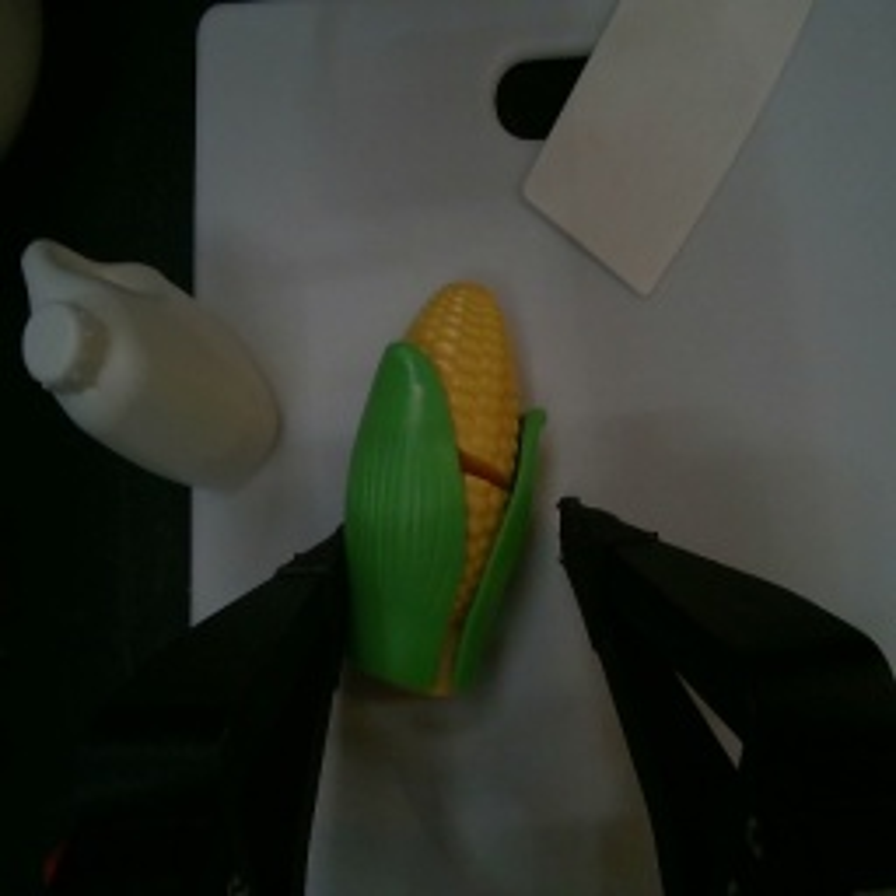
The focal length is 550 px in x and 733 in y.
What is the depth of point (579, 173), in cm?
16.6
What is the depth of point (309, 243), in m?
0.17
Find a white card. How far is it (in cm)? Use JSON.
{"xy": [666, 159], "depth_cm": 16.6}
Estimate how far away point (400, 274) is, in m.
0.16
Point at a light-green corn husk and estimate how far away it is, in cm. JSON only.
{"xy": [411, 526], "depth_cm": 12.1}
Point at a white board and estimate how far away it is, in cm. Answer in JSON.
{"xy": [313, 211], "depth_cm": 16.6}
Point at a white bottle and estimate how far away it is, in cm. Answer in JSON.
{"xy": [145, 351], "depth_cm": 10.9}
